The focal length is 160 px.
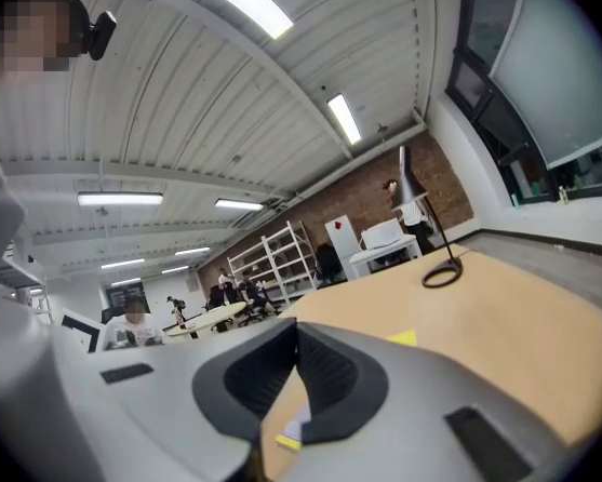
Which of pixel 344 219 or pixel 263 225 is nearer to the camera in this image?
pixel 344 219

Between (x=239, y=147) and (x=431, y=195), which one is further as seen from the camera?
(x=431, y=195)

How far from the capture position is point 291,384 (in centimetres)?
30.0

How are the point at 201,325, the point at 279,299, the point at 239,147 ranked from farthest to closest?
the point at 279,299, the point at 239,147, the point at 201,325

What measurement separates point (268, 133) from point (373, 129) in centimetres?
226.7

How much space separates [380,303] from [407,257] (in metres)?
3.170

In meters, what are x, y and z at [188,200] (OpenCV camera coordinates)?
(-2.290, -0.824, 2.846)

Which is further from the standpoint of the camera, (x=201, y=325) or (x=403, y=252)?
(x=403, y=252)

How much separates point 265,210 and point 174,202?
7.665 ft

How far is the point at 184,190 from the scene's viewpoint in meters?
2.509

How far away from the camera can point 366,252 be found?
2.109 m

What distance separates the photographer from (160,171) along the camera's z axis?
173.1 centimetres

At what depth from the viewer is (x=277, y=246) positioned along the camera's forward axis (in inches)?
193.67

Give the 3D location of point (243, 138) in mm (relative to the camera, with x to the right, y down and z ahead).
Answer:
(-830, -1499, 2057)

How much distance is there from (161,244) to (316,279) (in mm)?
4724

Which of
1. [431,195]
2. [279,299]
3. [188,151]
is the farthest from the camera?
[279,299]

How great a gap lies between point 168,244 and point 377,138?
6592 millimetres

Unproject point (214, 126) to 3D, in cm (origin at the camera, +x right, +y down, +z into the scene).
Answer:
(-108.4, -144.6, 163.9)

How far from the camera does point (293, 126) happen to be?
86.43 inches

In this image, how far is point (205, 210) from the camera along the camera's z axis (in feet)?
11.616

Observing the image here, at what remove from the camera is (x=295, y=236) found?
4246mm

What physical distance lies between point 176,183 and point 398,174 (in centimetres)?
433.0

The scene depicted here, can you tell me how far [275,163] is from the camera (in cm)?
299.2
